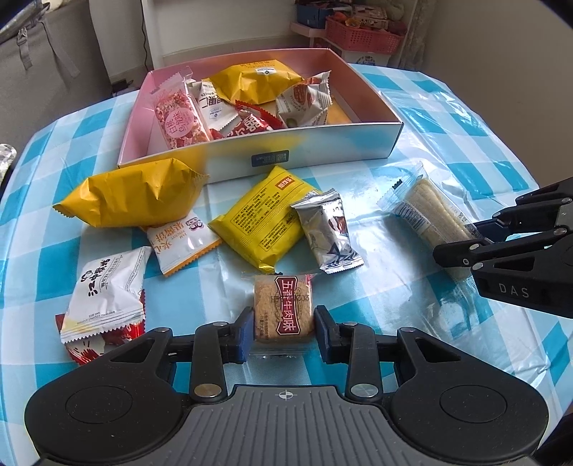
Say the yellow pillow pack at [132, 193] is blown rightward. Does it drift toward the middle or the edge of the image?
the middle

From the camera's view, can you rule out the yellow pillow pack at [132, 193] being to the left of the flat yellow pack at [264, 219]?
no

